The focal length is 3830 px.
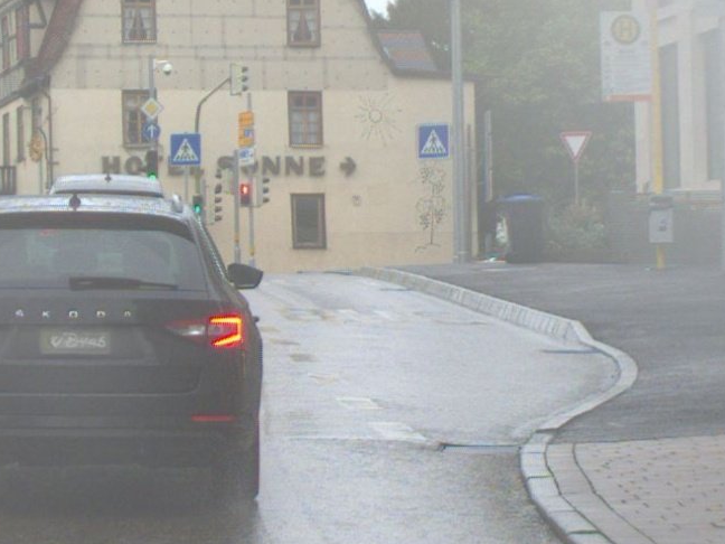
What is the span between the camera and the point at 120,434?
55.6ft

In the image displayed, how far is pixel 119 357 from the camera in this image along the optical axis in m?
17.0

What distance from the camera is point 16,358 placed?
17022mm

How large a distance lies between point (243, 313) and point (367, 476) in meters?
3.13

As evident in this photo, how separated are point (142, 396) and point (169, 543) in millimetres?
659

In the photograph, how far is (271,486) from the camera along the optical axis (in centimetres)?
1751

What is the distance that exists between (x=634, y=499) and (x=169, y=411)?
2.35m

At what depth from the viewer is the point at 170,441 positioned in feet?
56.0

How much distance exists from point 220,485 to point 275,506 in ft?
1.31

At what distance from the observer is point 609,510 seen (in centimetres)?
1742

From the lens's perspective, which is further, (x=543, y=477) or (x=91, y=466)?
(x=543, y=477)

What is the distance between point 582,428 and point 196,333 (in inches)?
284

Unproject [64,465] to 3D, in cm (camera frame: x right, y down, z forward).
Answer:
(-132, 86, 1704)

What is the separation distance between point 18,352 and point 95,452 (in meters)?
0.57

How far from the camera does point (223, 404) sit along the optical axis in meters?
17.1

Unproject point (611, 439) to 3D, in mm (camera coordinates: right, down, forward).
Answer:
(1460, 976, 22548)

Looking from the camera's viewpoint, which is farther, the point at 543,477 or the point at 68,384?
the point at 543,477

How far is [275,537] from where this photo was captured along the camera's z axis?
53.2 feet

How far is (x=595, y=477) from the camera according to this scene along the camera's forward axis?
19.6 m

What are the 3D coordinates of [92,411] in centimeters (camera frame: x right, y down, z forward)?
(-119, 61, 1695)
